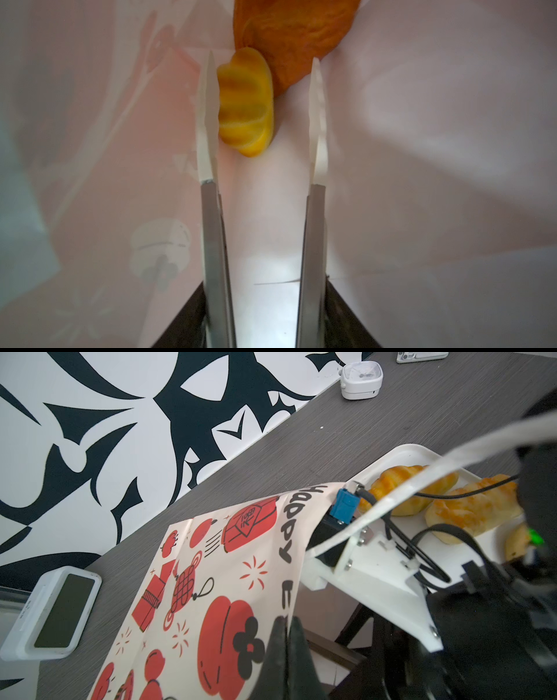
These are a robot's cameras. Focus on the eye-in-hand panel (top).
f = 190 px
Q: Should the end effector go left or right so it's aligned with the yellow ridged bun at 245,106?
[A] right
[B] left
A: [B]
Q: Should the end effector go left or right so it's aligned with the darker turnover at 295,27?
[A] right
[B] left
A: [A]
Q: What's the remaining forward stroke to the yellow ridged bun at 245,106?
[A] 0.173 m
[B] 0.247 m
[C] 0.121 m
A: [C]
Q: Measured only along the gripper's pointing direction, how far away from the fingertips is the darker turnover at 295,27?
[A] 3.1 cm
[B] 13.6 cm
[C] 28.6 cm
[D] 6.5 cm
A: [B]
